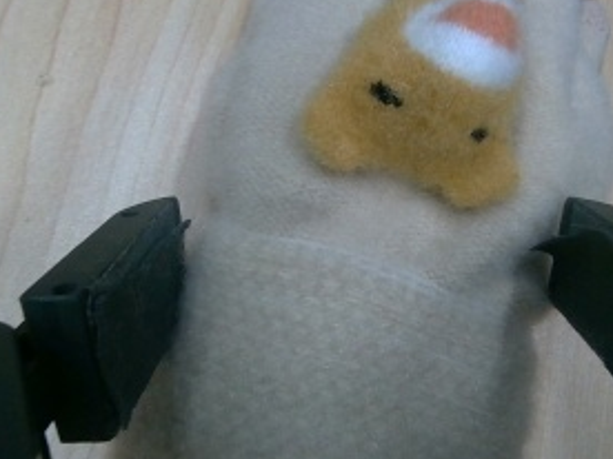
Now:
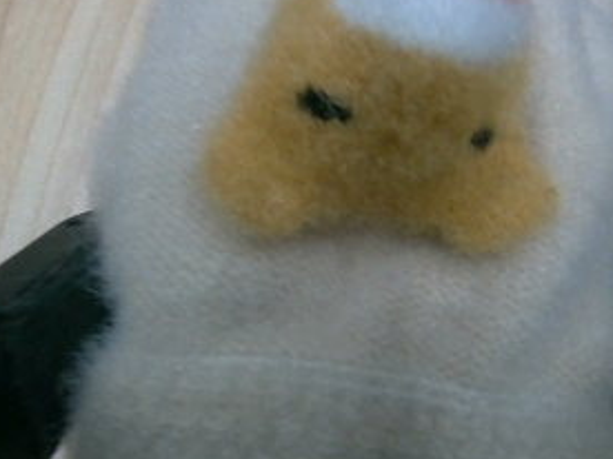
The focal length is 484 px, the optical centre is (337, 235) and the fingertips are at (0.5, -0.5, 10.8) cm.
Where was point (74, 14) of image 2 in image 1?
out of view
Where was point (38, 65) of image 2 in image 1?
[156, 9]
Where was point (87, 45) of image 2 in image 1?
out of view
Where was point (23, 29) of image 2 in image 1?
out of view
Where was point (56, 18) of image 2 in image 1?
out of view
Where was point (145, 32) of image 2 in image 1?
[248, 0]
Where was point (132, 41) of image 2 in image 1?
out of view
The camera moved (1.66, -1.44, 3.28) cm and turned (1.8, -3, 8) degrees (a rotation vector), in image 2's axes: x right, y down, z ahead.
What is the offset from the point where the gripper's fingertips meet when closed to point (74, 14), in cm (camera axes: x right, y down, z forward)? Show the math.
Same point in image 1: out of view, so can't triangulate
Depth by eye: about 11.9 cm
Right of the camera = (x - centre x) * depth / focal length = (74 - 337) * 11.9 / 484 = -6.5 cm
Down from the camera = (y - centre y) * depth / focal length = (14 - 235) * 11.9 / 484 = -5.4 cm
From the fingertips = (right, down, depth) - fingertips = (-6.5, -5.4, 11.9) - (0.5, -0.5, 10.8) = (-7.0, -4.9, 1.1) cm
Would the fingertips close on that exact spot? no
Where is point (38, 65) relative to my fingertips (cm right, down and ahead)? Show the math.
Same point in image 1: (156, 9)
Lens distortion: small
With the camera's turn undone = (156, 9) rotated by (-1.8, 3, -8) degrees = (159, 56)
Disparity in x = 159 - 38 = 121 px
Pixels from centre = 159 - 337 = -178 px
Depth = (focal length * move right - pixels from centre * move ahead) / disparity = (484 * 1.66 - (-178) * 3.28) / 121 = (803.44 - (-583.84)) / 121 = 1387.28 / 121 = 11.5 cm
Right of the camera = (x - centre x) * depth / focal length = (38 - 337) * 11.5 / 484 = -7.1 cm
Down from the camera = (y - centre y) * depth / focal length = (65 - 235) * 11.5 / 484 = -4.0 cm
From the fingertips = (right, down, depth) - fingertips = (-7.1, -4.0, 11.5) - (0.5, -0.5, 10.8) = (-7.6, -3.5, 0.7) cm
Would the fingertips close on that exact spot? no
